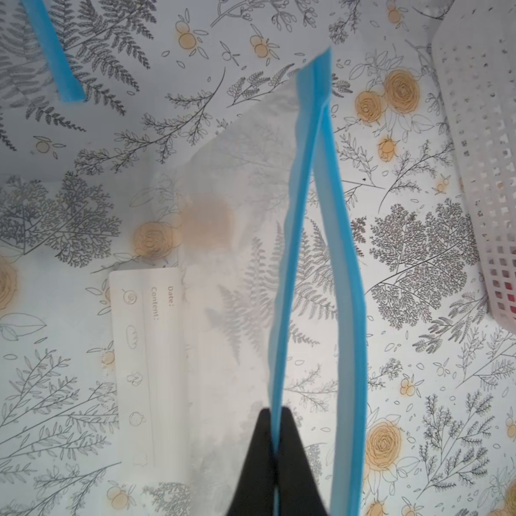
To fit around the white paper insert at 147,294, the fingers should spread 5 cm.
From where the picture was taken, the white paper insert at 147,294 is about 21 cm away.
